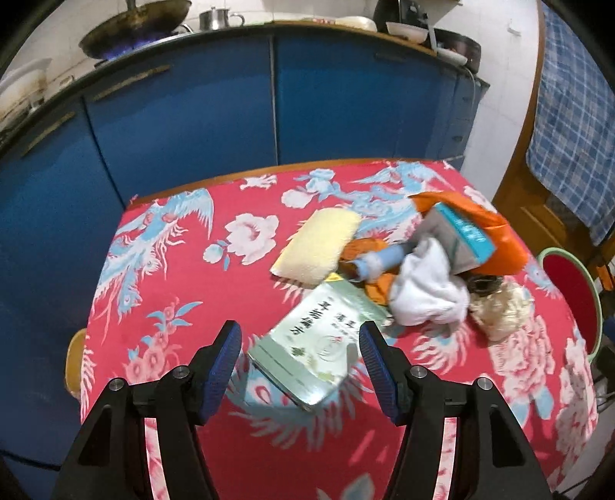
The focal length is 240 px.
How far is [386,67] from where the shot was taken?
0.475 meters

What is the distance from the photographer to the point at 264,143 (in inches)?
19.62

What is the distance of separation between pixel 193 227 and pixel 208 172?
0.925 ft

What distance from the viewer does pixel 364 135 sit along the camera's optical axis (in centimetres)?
63.5

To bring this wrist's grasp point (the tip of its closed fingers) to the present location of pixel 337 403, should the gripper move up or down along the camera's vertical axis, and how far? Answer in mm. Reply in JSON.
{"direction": "down", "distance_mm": 61}

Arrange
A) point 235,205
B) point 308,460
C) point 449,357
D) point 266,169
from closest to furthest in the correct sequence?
point 308,460, point 449,357, point 235,205, point 266,169

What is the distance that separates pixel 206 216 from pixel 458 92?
3.818 ft

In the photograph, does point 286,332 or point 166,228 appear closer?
point 286,332

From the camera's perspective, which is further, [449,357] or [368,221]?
[368,221]

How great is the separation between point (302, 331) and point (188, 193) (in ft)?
0.864

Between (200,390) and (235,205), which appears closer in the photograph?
(200,390)

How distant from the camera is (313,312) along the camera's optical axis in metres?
0.160

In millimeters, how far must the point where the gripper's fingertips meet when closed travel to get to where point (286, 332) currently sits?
24

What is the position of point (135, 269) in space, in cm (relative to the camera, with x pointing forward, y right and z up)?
(21.7, -18.5, -0.6)

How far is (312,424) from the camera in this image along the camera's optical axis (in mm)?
133

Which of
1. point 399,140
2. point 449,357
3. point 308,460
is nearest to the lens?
point 308,460

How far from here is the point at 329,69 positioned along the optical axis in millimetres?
424

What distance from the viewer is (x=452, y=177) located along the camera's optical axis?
0.333m

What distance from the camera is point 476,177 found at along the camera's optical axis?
110.6 cm

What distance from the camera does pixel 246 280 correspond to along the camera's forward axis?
0.683 feet

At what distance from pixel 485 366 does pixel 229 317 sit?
22.5cm

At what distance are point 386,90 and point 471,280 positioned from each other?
0.659 metres

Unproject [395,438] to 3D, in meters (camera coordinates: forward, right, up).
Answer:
(0.121, 0.064, -0.121)

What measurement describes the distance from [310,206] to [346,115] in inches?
17.75

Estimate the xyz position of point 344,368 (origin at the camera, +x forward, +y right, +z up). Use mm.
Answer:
(135, 26, -65)

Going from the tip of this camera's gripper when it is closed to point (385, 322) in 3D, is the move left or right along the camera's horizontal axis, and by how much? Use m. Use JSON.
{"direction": "right", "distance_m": 0.058}

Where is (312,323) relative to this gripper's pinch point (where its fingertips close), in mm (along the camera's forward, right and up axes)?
(24, 7, -5)
